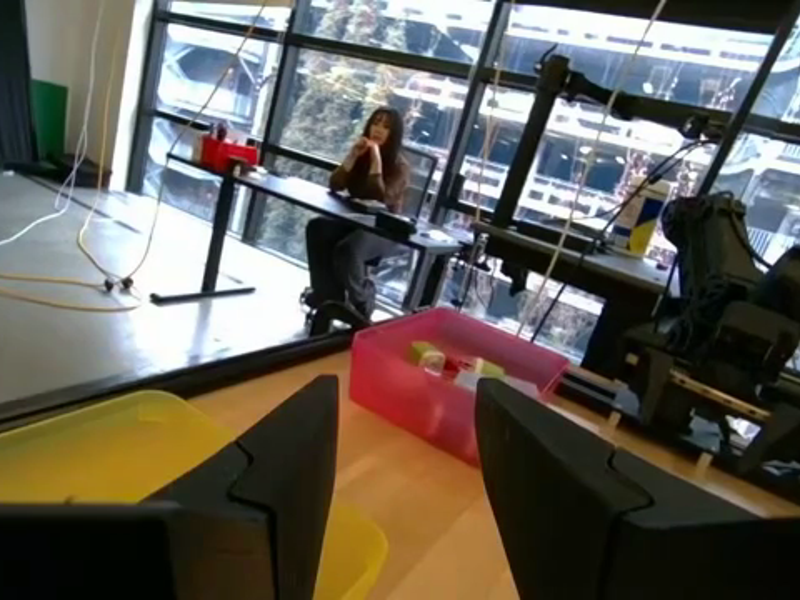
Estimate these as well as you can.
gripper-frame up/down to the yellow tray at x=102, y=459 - down: 15cm
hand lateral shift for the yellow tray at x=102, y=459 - left: 17cm
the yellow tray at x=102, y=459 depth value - 33cm
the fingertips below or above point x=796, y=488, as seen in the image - above
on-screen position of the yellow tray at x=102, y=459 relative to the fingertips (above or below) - below
